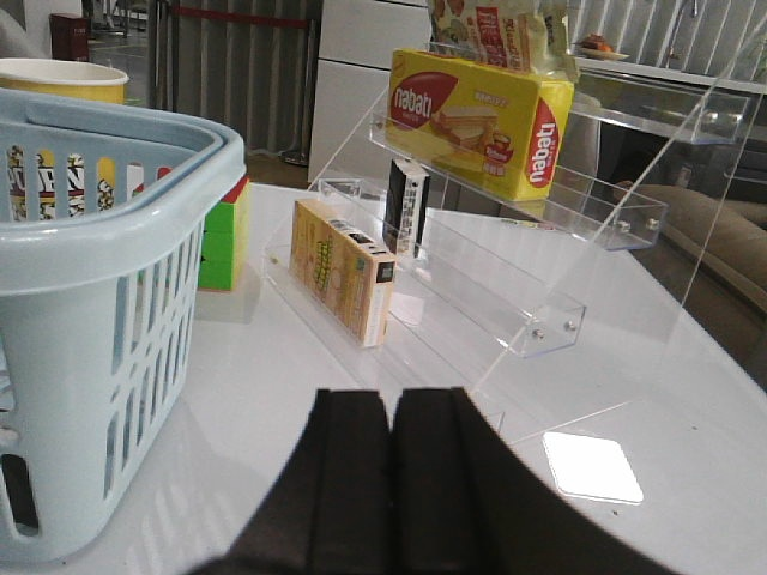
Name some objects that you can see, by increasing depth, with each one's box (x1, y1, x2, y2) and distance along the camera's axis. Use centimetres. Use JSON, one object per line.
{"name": "light blue plastic basket", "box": [0, 90, 244, 562], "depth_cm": 22.3}
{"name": "white square sticker", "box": [543, 432, 644, 504], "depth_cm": 40.8}
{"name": "yellow nabati box", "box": [386, 49, 574, 201], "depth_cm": 46.1}
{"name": "snack bag", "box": [429, 0, 578, 80], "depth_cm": 47.9}
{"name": "black and white box", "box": [384, 158, 430, 256], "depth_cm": 48.7}
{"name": "yellow round container", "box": [0, 59, 128, 104], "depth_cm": 50.4}
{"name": "green and red box", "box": [198, 176, 250, 291], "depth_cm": 53.8}

